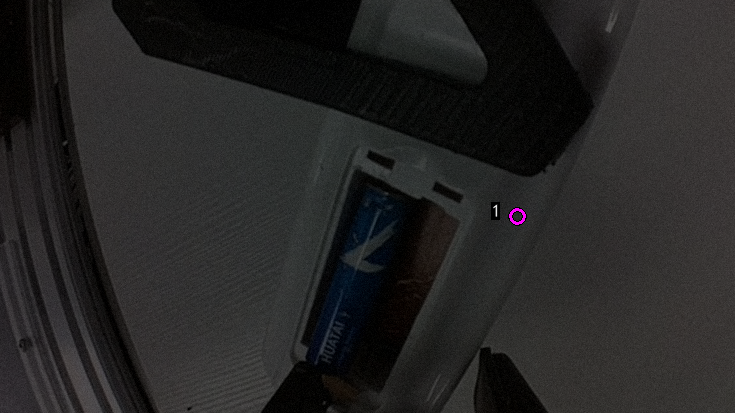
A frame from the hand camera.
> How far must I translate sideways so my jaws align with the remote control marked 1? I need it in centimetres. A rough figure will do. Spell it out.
Two centimetres right.
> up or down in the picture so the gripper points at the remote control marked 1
Up.
